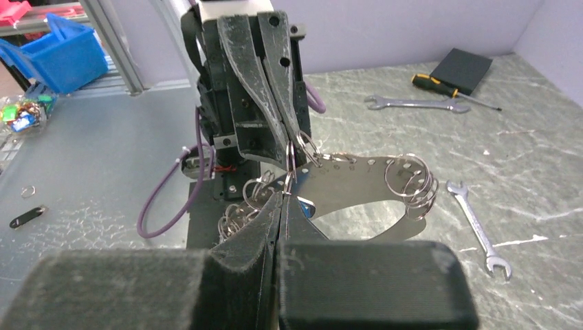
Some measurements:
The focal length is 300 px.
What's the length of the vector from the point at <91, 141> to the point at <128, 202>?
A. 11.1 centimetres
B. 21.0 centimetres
B
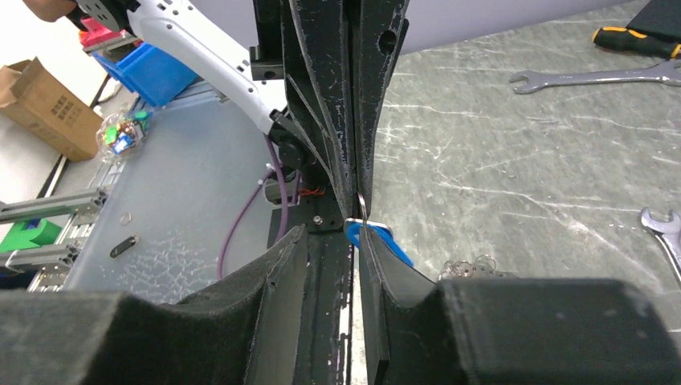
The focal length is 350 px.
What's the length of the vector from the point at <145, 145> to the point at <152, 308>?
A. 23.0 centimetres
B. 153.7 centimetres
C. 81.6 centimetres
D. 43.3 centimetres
C
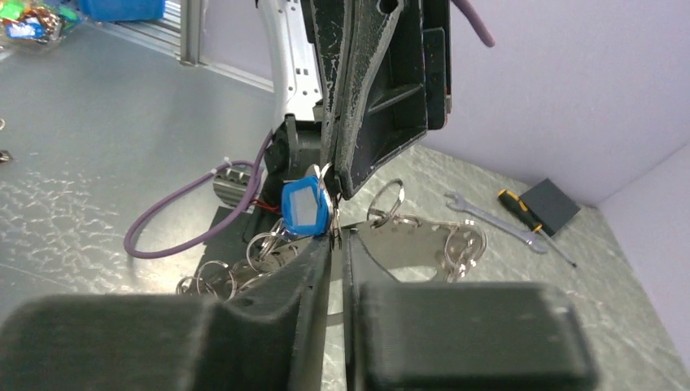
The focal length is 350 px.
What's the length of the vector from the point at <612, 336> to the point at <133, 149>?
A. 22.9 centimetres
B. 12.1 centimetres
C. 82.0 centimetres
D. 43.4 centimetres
C
